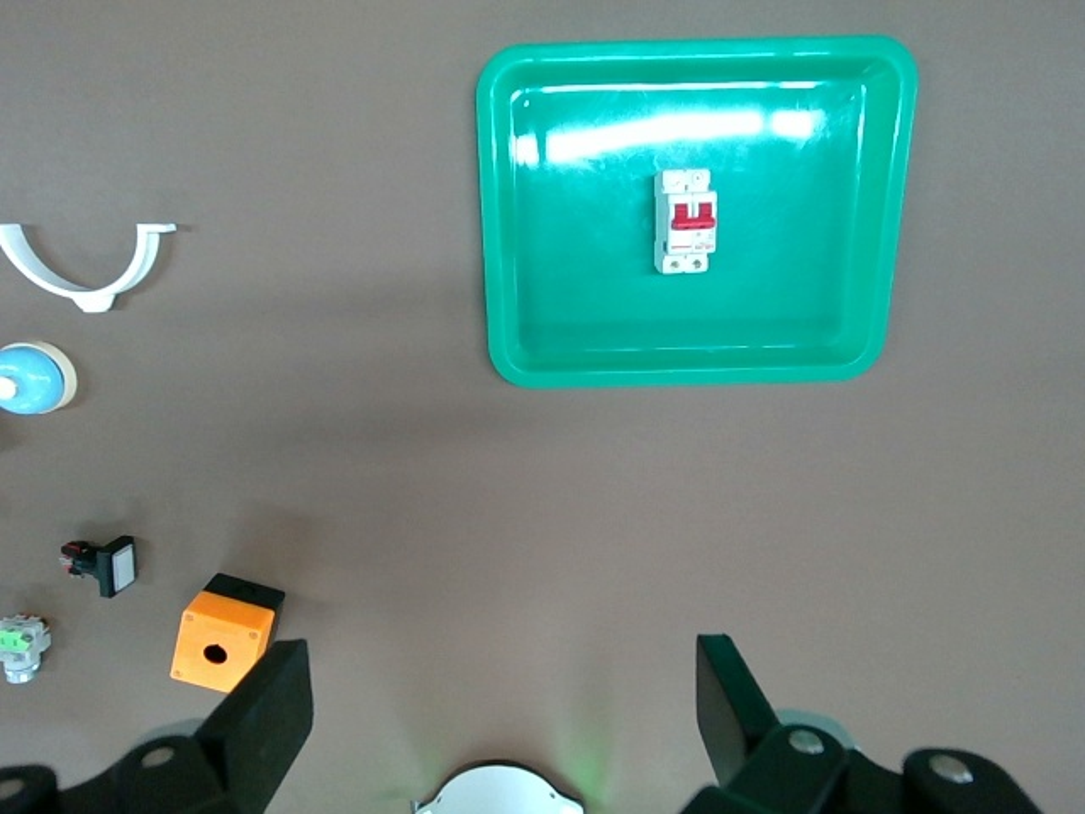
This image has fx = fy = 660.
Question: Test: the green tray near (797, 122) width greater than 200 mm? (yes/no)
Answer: yes

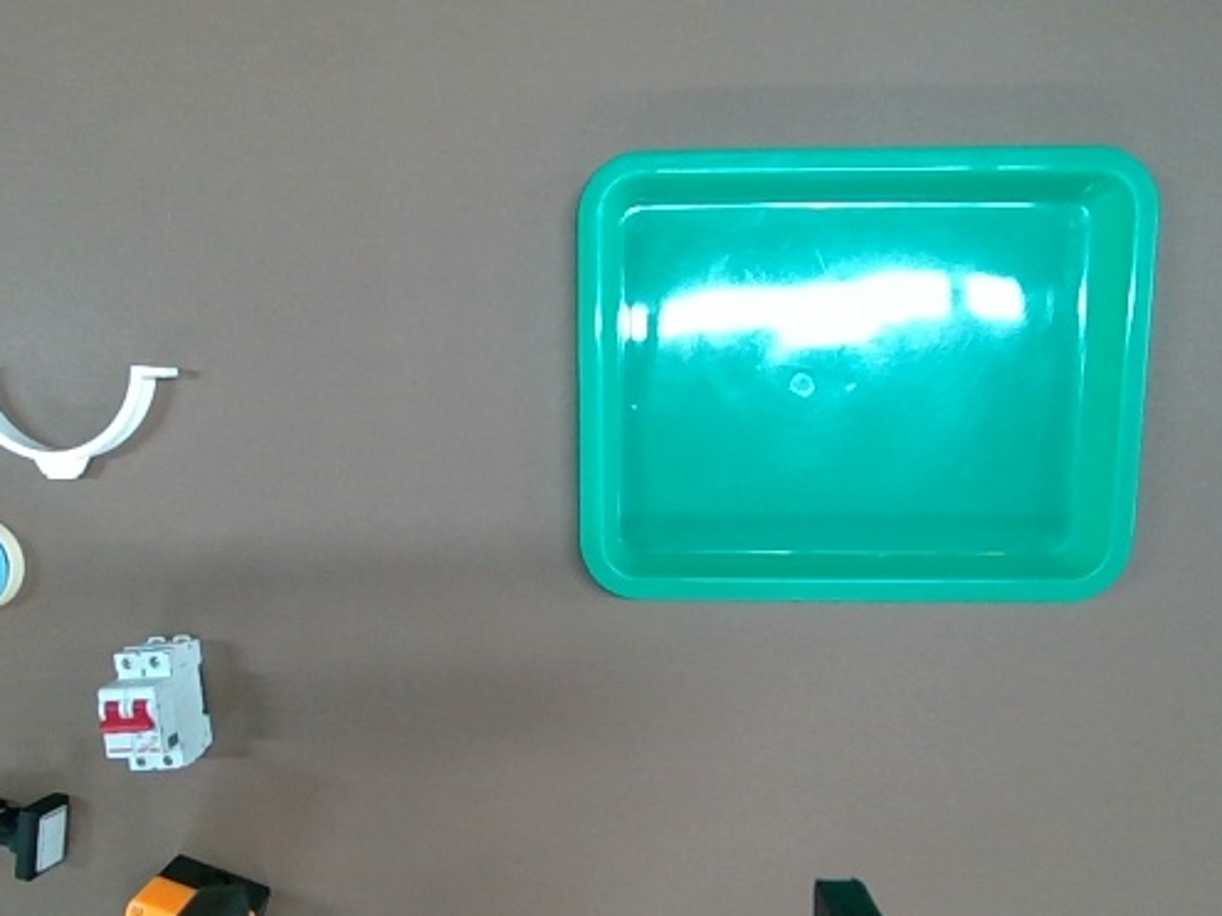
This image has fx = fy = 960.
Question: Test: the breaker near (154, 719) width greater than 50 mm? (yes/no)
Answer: yes

